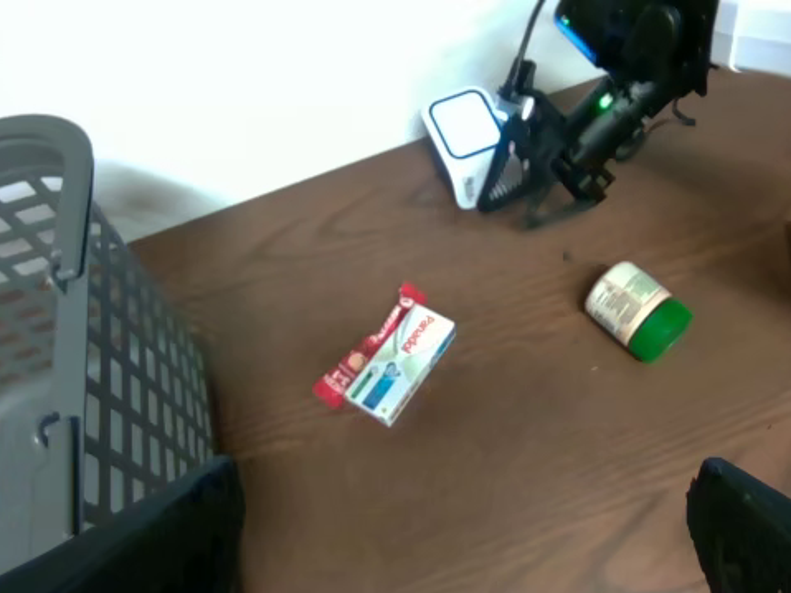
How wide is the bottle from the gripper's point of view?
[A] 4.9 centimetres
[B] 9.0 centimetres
[B] 9.0 centimetres
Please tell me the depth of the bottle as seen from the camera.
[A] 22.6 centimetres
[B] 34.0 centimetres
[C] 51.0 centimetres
[C] 51.0 centimetres
